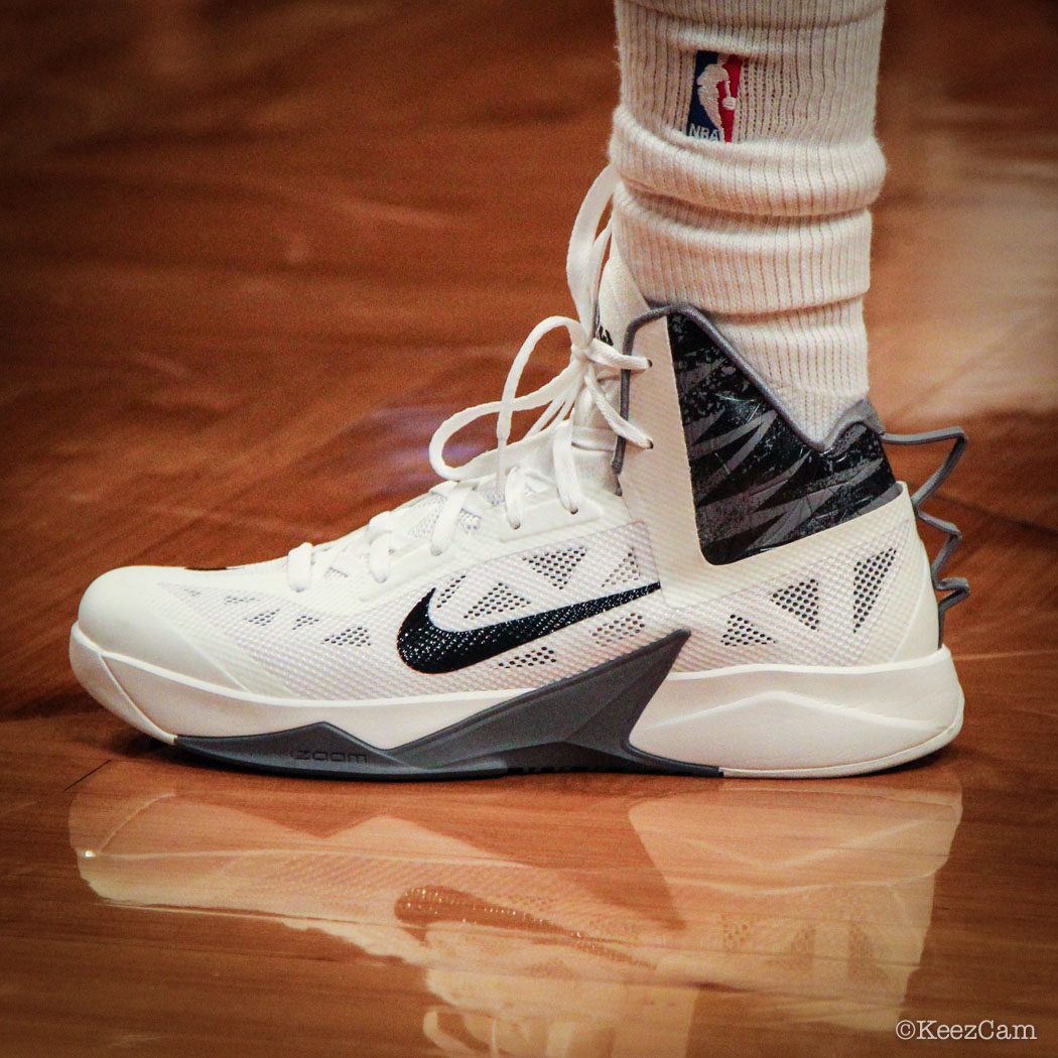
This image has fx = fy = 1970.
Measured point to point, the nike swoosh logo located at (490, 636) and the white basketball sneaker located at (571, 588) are 1.4 inches apart.
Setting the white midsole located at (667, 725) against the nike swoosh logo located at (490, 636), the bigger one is the white midsole.
